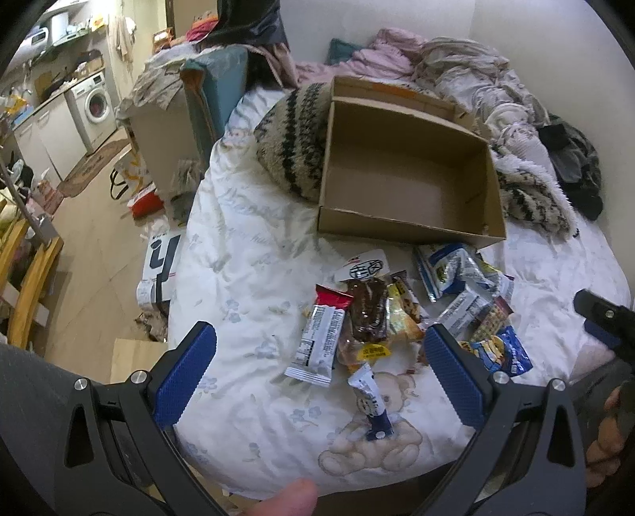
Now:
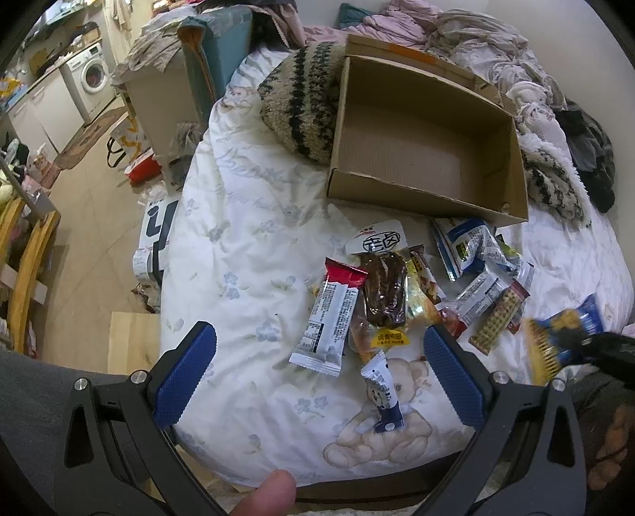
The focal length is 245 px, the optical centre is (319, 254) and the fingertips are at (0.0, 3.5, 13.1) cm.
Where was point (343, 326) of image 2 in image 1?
[331, 343]
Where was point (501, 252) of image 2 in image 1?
[479, 271]
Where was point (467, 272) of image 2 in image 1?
[448, 292]
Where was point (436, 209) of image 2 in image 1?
[417, 237]
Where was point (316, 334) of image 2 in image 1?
[307, 349]
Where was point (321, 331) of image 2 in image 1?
[312, 347]
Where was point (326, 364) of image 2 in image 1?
[318, 376]
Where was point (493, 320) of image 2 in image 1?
[480, 333]
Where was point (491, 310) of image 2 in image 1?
[477, 325]
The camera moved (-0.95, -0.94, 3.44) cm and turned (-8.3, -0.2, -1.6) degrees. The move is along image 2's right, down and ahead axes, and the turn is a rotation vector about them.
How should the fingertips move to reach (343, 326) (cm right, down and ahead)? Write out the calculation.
In image 1: (331, 343)
Lens distortion: too large to triangulate
Depth by eye ≈ 20.6 cm
Right of the camera ≈ 2.1 cm
Down from the camera ≈ 6.3 cm
From the fingertips = (right, down, depth) - fingertips = (2.1, 6.3, 20.6) - (0.0, 3.5, 13.1) = (2.1, 2.8, 7.5) cm
Between the fingers? no
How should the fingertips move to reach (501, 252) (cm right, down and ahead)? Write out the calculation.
In image 1: (479, 271)
Lens distortion: too large to triangulate
Depth by eye ≈ 23.9 cm
Right of the camera ≈ 22.3 cm
Down from the camera ≈ -0.3 cm
From the fingertips = (right, down, depth) - fingertips = (22.3, -0.3, 23.9) - (0.0, 3.5, 13.1) = (22.3, -3.8, 10.8) cm
Between the fingers? no
